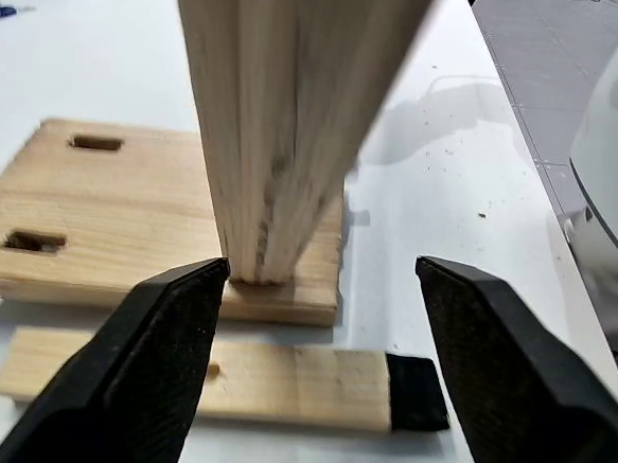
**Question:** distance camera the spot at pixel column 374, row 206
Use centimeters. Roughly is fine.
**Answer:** Approximately 28 centimeters.

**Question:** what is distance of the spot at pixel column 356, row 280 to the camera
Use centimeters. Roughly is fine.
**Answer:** Approximately 23 centimeters.

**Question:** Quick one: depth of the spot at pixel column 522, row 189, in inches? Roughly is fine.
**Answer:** Approximately 11 inches.

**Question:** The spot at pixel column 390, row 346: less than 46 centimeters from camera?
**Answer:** Yes.

